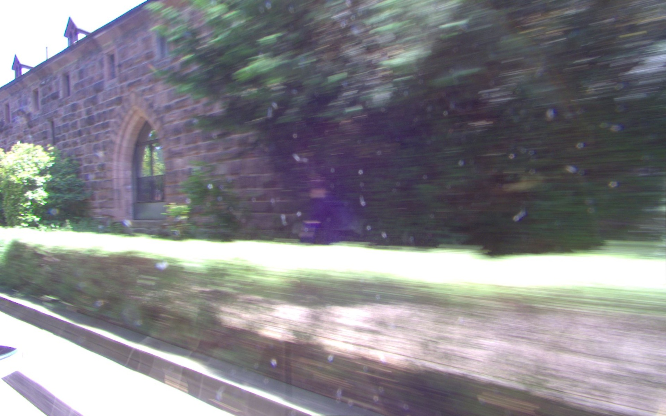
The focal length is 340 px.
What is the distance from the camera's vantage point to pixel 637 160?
166 inches

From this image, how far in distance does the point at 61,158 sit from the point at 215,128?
1460 cm

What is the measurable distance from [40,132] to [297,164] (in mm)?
19167

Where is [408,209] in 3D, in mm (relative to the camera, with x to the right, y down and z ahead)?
(1423, -86, 6465)

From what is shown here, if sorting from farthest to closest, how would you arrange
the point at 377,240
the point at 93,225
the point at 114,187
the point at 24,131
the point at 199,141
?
the point at 24,131 → the point at 114,187 → the point at 93,225 → the point at 199,141 → the point at 377,240

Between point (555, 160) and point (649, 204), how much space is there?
1.19m

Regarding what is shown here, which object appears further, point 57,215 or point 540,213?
point 57,215

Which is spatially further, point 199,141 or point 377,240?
point 199,141

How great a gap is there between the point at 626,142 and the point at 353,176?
378cm

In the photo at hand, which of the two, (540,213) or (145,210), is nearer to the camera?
(540,213)

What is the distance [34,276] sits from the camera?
470cm

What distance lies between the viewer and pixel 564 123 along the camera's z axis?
15.0 feet

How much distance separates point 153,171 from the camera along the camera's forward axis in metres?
14.5

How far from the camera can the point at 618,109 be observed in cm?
439

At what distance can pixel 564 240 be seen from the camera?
4557mm

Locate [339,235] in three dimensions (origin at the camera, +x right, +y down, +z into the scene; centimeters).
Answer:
(9, 31, 519)

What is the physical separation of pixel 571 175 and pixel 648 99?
1.13m

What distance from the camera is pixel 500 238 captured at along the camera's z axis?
23.0 ft

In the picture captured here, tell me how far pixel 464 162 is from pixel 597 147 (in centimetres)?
165

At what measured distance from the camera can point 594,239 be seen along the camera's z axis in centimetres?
439

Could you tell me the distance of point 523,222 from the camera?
493 cm

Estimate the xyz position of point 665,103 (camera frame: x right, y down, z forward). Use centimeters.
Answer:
(396, -126, 406)

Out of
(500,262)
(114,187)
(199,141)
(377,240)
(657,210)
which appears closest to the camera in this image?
(657,210)
